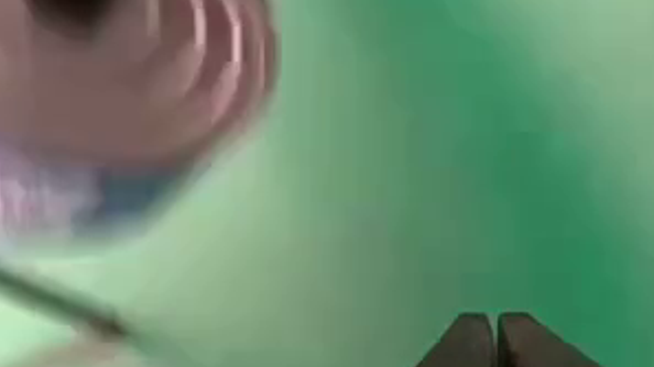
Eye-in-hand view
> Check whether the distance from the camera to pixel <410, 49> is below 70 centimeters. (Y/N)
Y
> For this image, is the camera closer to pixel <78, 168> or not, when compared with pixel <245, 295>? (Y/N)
Y
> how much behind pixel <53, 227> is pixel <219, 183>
Roughly 26.1 centimeters farther from the camera.
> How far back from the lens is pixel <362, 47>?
It's about 37.5 centimeters away.
